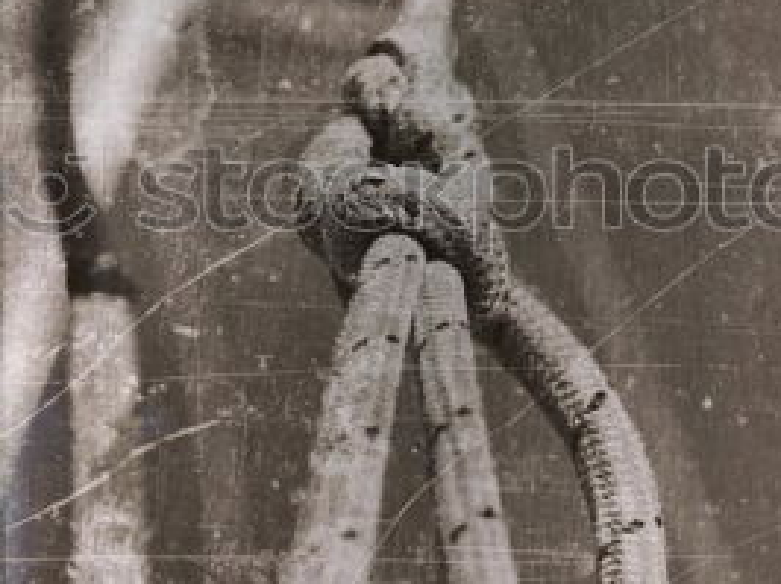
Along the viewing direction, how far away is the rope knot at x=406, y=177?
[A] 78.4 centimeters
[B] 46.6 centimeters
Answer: B
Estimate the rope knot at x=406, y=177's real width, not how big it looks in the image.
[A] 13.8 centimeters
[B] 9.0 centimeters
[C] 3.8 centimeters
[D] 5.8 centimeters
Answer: C
